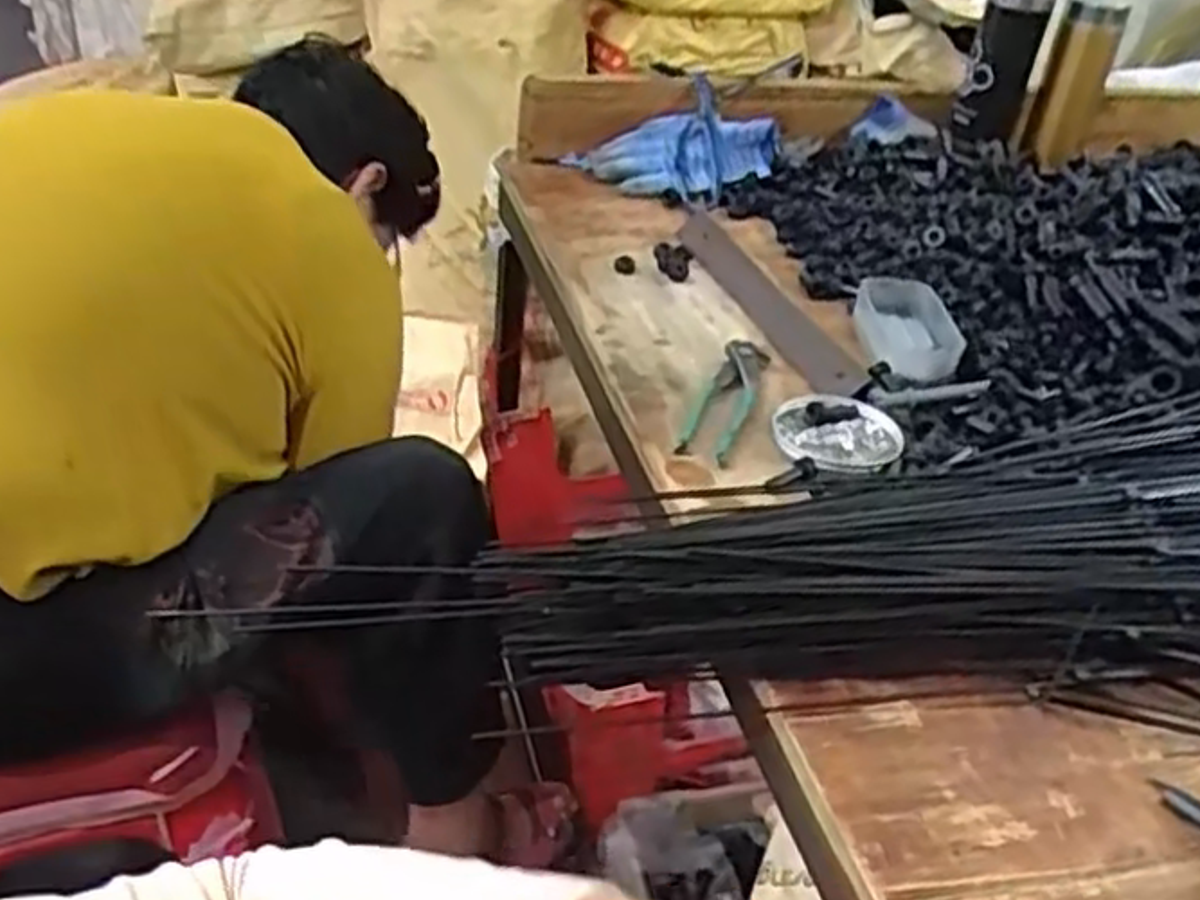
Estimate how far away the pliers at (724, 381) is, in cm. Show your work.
Edge pixels: (742, 339), (682, 454)
Real size parallel to the image plane ≈ 9.7 cm
Size in the image = sqrt((742 - 682)^2 + (454 - 339)^2) = 130 px
Focal length ≈ 1150 px
Distance from the camera = focal length * real size / size in the image = 1150 * 9.7 / 130 = 85.8 cm
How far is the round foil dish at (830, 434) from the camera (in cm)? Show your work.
Edge pixels: (771, 425), (905, 444)
Real size parallel to the image plane ≈ 9.7 cm
Size in the image = sqrt((905 - 771)^2 + (444 - 425)^2) = 135 px
Distance from the camera = focal length * real size / size in the image = 1150 * 9.7 / 135 = 82.6 cm
